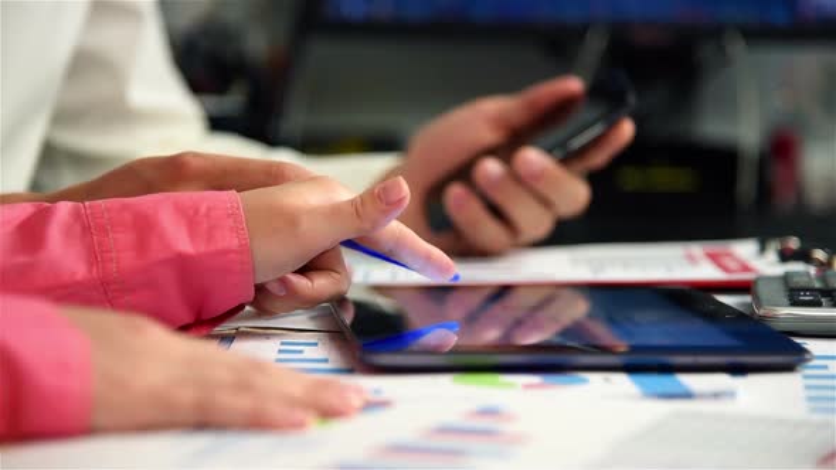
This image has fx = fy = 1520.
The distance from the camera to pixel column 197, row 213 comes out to 650 mm.
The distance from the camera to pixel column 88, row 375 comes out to 541 mm.
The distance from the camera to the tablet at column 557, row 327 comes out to 691 mm.
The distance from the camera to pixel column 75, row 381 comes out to 540 mm.
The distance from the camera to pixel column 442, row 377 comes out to 627 mm.
